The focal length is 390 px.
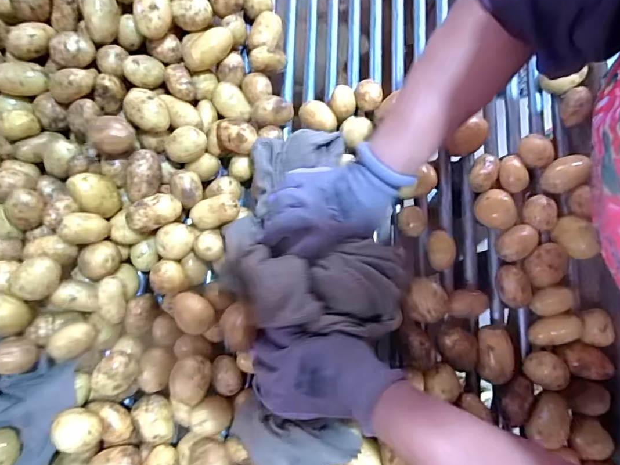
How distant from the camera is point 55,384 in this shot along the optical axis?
0.392m

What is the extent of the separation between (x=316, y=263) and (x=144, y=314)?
0.201 meters

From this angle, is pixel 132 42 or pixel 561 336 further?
pixel 132 42

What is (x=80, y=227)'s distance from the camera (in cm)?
38.8

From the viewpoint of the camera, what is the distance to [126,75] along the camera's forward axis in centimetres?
43.4

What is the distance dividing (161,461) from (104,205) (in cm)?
26.5

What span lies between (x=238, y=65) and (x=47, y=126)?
227 millimetres

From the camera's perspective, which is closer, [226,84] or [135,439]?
[135,439]

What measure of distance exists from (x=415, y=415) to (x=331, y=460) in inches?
3.99

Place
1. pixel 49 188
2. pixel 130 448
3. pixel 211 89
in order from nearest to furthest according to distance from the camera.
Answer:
1. pixel 130 448
2. pixel 49 188
3. pixel 211 89

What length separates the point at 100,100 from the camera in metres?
0.438

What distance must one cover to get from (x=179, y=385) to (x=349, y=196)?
0.254 metres

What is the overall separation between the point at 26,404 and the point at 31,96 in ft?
1.062

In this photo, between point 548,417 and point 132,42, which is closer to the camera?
point 548,417

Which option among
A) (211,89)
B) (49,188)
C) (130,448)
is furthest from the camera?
(211,89)

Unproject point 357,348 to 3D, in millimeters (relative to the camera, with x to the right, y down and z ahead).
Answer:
(44, 107, 362)

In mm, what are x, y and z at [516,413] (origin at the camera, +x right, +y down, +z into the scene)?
(212, 185, 403)

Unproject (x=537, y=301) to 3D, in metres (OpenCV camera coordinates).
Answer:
(0.245, 0.074, 0.424)

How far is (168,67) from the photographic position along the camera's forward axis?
44.8cm

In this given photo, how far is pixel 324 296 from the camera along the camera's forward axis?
37.6cm

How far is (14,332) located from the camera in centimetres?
37.5

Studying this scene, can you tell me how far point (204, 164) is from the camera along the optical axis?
0.450 meters

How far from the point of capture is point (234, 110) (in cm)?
47.1
